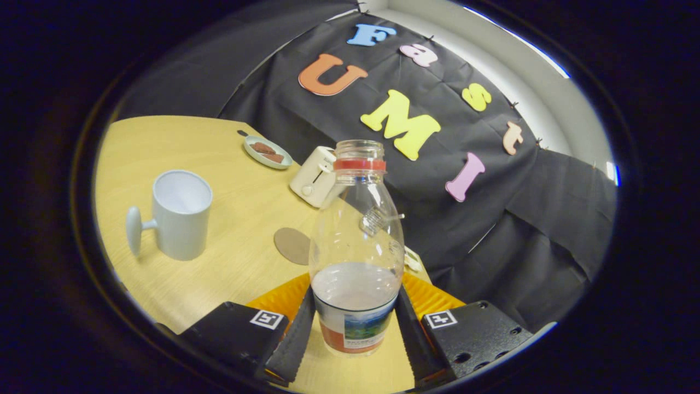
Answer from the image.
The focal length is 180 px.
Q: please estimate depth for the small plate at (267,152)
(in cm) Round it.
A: about 57 centimeters
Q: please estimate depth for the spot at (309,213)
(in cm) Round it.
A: about 48 centimeters
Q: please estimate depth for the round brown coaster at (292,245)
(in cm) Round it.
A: about 33 centimeters
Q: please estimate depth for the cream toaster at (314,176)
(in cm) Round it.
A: about 46 centimeters
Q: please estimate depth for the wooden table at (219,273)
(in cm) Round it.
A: about 17 centimeters
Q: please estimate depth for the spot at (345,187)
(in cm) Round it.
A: about 10 centimeters
